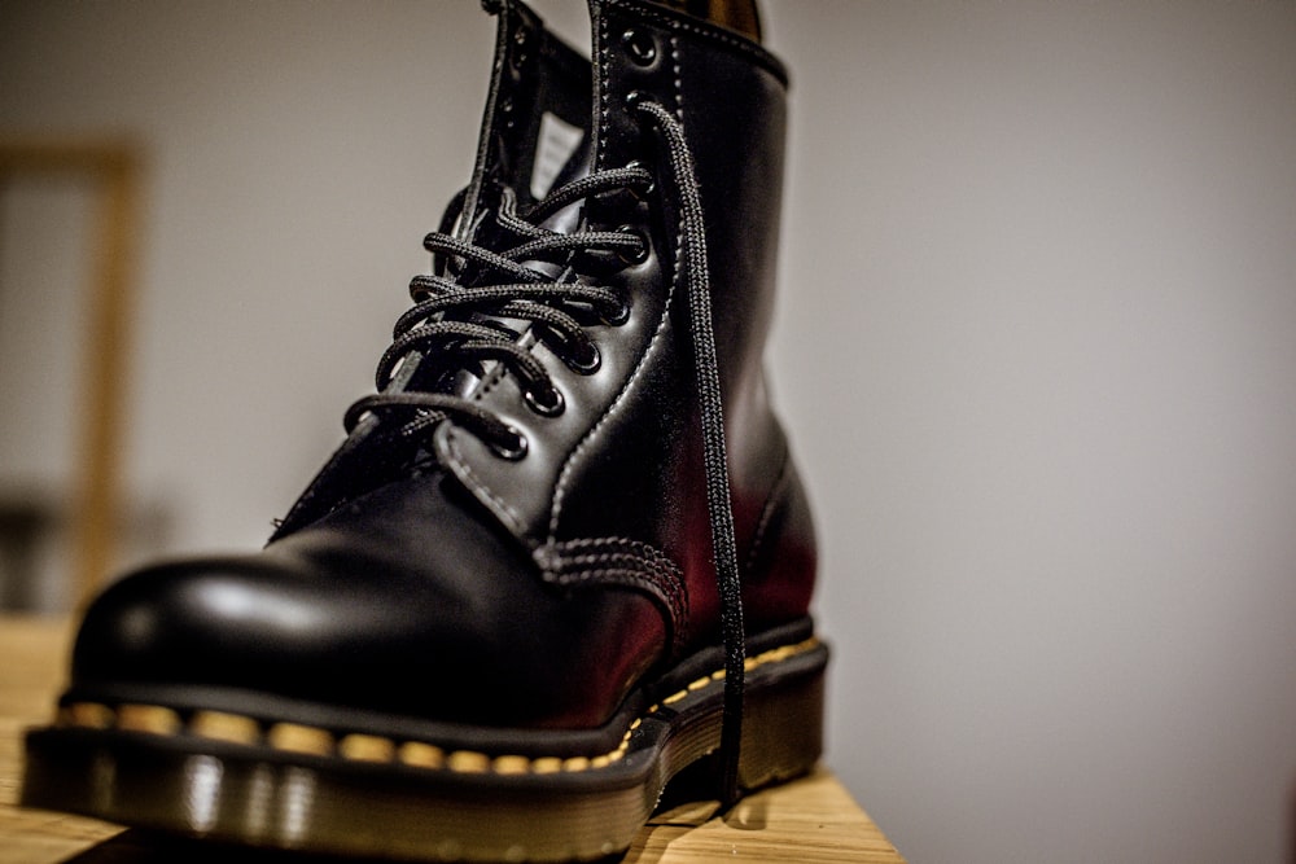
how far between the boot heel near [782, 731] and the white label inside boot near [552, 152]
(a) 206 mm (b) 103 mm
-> (a)
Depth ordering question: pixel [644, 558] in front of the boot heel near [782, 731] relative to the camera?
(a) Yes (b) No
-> (a)
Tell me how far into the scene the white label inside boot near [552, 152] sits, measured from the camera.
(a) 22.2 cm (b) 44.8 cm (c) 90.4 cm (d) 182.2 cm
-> (b)
